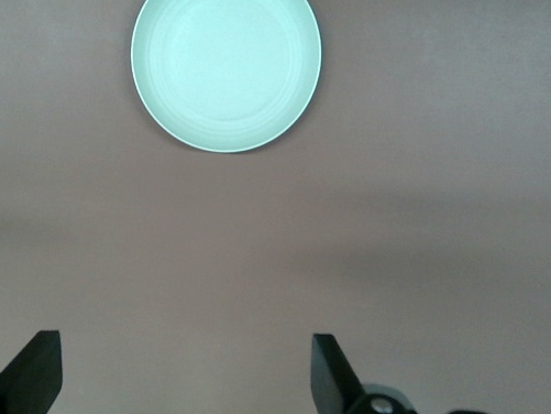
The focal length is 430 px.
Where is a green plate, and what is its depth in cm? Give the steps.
Location: (227, 51)
Edge pixels: (131, 53), (320, 53)
Span in pixels = 320 - 131 = 189 px
Real span ≈ 23.0 cm
Distance = focal length × real span / span in pixels = 430 × 23.0 / 189 = 52.3 cm
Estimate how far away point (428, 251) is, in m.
0.573
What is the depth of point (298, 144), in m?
0.550
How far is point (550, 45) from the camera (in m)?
0.511
